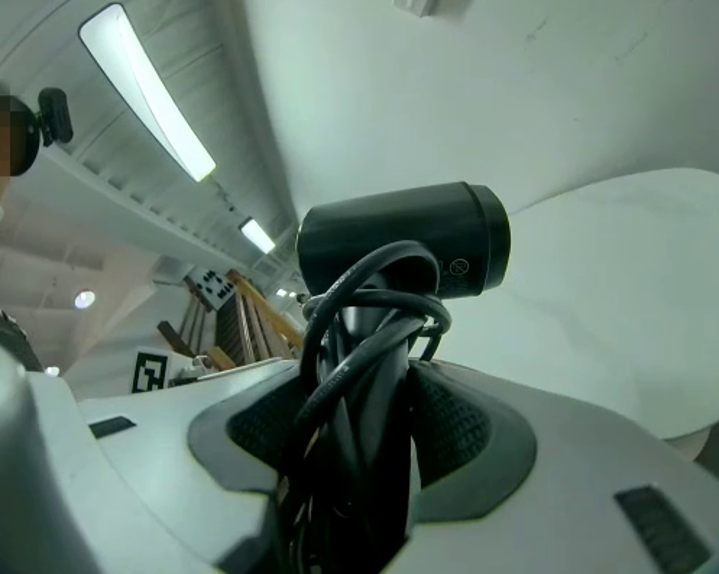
I want to know how far the barrel at (371,219) is from the camera.
a. 12.3 centimeters
b. 5.7 centimeters
c. 26.6 centimeters
d. 57.6 centimeters
Answer:
a
between pixel (512,120) and pixel (359,451) which is further from camera
a. pixel (359,451)
b. pixel (512,120)
Answer:
b
Is it the case that pixel (295,214) lies farther from the camera than pixel (365,78)?
a. No
b. Yes
Answer:
b
Depth reading at pixel (282,266)?
a. 110.3 centimeters
b. 461.9 centimeters
c. 225.7 centimeters
Answer:
b
Kindly provide the distance between the barrel at (371,219) and pixel (359,451).
a. 65.6 centimeters
b. 11.9 centimeters
c. 21.1 centimeters
d. 37.2 centimeters
Answer:
b
Compare pixel (333,81) with pixel (415,68): which one is closer to the camera?
a. pixel (415,68)
b. pixel (333,81)
Answer:
a
Kindly provide the distance between pixel (333,81) and pixel (512,120).
a. 504.6 centimeters
b. 132.4 centimeters
c. 67.8 centimeters
d. 258.5 centimeters
Answer:
c
